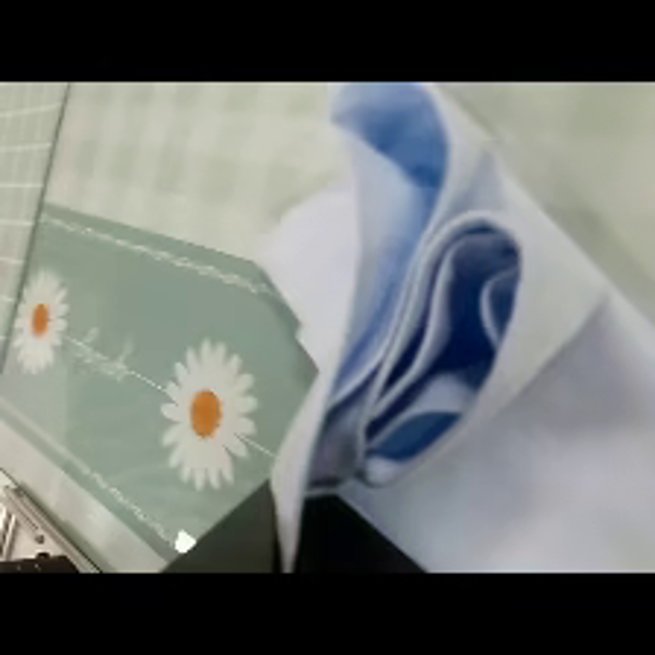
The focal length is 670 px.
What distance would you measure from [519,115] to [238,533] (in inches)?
13.51

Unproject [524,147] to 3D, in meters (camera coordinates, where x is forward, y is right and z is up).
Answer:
(0.391, 0.140, 0.126)

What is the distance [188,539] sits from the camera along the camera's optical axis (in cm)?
52.6

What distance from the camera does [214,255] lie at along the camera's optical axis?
0.535 meters

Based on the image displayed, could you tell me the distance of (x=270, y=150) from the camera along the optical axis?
504 millimetres

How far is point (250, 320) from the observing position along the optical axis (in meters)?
0.502

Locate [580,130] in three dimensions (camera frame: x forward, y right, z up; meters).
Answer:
(0.373, 0.164, 0.130)

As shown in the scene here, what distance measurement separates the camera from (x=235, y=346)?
1.674 feet

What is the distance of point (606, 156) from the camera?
362 mm

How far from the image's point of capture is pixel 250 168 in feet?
1.699

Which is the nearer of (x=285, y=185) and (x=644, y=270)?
(x=644, y=270)

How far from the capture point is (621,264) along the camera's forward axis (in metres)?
0.348

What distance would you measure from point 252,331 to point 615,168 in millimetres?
256

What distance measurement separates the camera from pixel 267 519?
160 millimetres

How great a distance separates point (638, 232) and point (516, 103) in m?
0.112

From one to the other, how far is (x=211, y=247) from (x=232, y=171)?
0.203 feet

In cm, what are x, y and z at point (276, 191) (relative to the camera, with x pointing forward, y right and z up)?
(49.5, -0.6, 12.7)

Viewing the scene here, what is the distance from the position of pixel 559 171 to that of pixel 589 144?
0.019m

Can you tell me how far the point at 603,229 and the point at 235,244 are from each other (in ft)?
0.868
